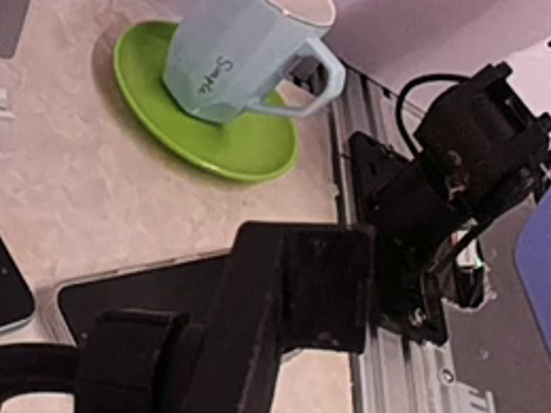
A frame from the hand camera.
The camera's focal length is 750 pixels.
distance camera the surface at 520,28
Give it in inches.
Roughly 27.8 inches from the viewpoint.
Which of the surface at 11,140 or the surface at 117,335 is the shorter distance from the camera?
The surface at 117,335 is closer to the camera.
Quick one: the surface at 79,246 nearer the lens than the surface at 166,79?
yes
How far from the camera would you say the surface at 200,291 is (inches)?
Close to 16.2 inches.
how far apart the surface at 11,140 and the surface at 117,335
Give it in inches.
Somewhere around 12.8 inches.
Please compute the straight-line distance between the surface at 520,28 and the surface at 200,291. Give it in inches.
About 18.3 inches, straight-line.
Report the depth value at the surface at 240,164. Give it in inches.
Looks like 20.2 inches.
